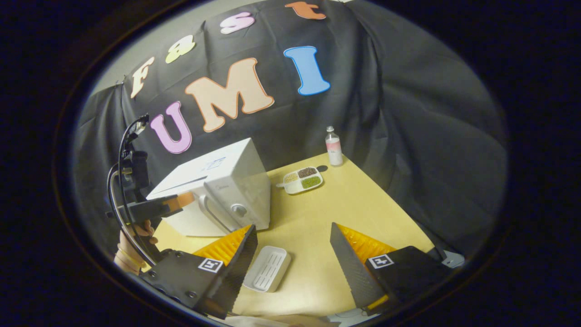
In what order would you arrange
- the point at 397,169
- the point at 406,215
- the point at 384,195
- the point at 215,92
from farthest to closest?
the point at 397,169, the point at 215,92, the point at 384,195, the point at 406,215

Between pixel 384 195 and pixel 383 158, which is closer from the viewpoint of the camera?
pixel 384 195

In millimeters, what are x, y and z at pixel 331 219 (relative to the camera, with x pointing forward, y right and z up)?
(382, 116, -167)

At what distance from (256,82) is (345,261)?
2.281 ft

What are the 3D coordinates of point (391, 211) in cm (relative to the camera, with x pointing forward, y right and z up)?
(31.6, 28.2, -13.8)

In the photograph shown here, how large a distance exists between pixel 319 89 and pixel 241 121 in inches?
15.77

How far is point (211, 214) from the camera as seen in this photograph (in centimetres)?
31.3

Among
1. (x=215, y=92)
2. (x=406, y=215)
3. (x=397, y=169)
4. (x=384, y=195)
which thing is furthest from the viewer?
(x=397, y=169)

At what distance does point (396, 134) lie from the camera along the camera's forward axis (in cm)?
65.7

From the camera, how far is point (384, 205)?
34.8 cm

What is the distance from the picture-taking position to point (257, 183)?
0.455 meters

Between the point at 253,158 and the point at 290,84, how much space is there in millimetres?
408

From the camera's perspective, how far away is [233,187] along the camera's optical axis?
0.315 meters

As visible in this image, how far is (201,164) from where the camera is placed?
42.5 centimetres

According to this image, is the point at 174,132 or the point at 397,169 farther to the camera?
the point at 397,169

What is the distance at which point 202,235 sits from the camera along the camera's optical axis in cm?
41.9

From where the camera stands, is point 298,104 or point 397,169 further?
point 397,169

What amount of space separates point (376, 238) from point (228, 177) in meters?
0.391

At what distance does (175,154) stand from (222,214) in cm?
57.7

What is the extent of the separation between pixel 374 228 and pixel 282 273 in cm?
25.8

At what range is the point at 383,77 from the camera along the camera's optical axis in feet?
1.687

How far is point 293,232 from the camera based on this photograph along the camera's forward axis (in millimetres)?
378

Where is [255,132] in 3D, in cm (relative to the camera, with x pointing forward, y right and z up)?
(64.3, -16.2, 18.5)
